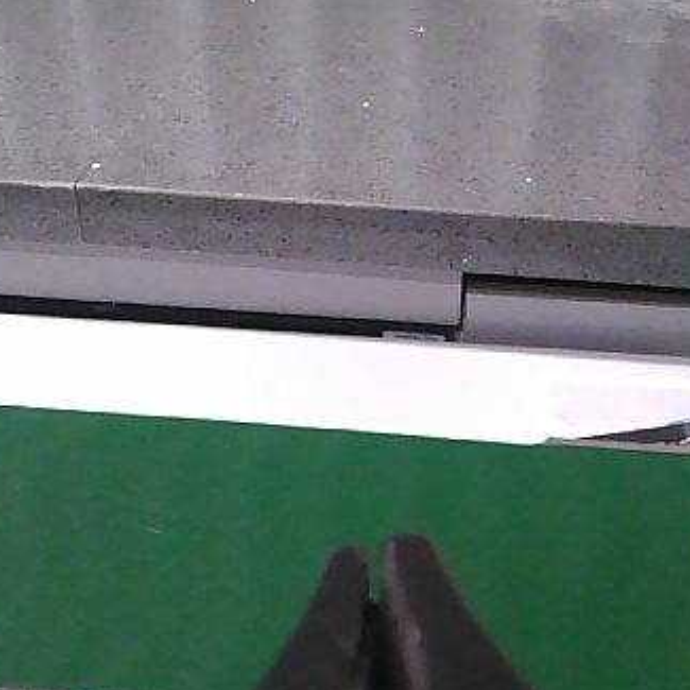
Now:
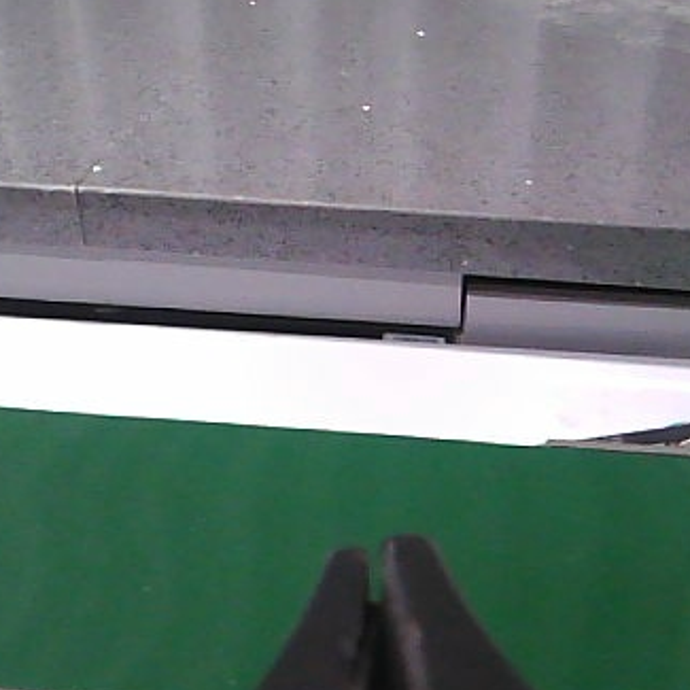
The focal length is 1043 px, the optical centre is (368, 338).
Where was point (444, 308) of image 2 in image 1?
[444, 306]
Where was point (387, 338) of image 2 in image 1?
[386, 336]
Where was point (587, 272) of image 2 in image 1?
[587, 270]
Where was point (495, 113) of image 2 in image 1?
[495, 110]
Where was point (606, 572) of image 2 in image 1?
[606, 571]
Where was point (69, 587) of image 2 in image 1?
[67, 585]
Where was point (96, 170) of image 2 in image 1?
[95, 168]
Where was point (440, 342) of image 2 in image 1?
[440, 340]
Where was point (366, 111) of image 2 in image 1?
[366, 108]
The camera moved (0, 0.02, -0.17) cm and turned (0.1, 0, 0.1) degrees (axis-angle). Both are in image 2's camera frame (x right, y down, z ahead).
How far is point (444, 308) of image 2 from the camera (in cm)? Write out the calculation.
In image 1: (444, 306)
Lens distortion: small
Corrected for the turn = (444, 306) rotated by (-0.1, 0, -0.1) degrees = (444, 308)
Disparity in x = 444 - 444 = 0 px, too small to triangulate
Estimated depth ≈ 63.1 cm
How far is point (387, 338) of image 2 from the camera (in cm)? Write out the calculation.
In image 1: (386, 336)
Lens distortion: small
Corrected for the turn = (386, 336) rotated by (-0.1, 0, -0.1) degrees = (386, 338)
Disparity in x = 386 - 387 = -1 px, too small to triangulate
Estimated depth ≈ 64.7 cm
